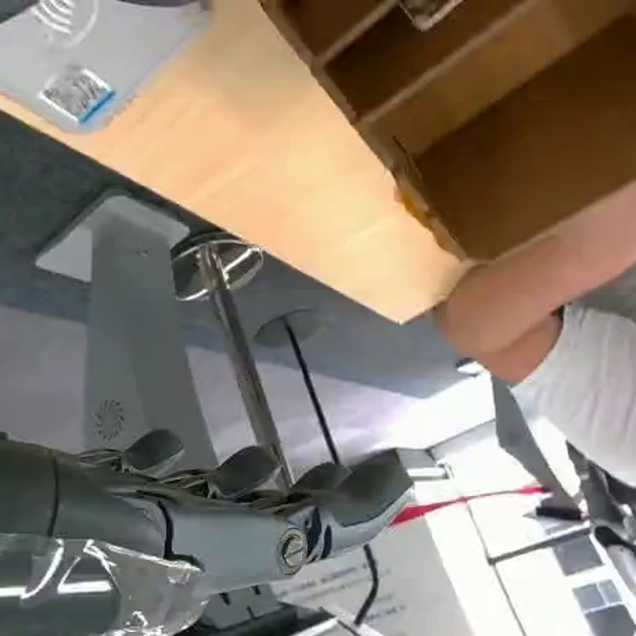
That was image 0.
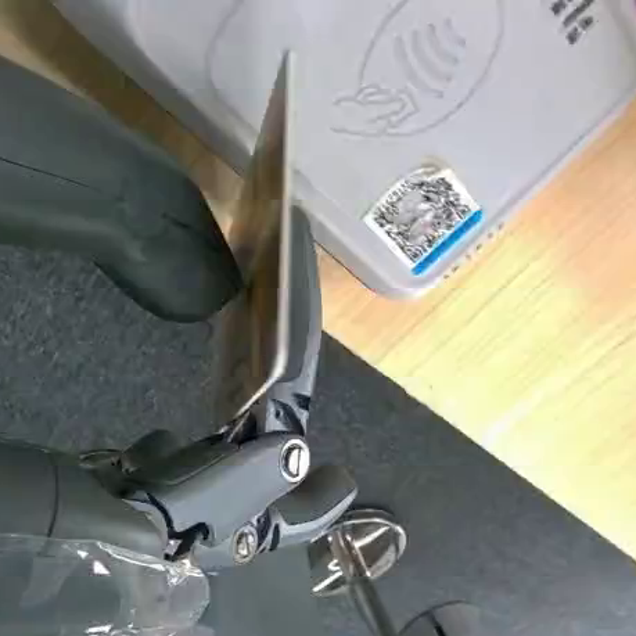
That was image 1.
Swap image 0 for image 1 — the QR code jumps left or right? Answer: right
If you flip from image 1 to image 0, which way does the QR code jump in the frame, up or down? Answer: up
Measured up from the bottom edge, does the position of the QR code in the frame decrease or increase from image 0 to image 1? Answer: decrease
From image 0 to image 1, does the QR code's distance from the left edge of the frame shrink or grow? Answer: grow
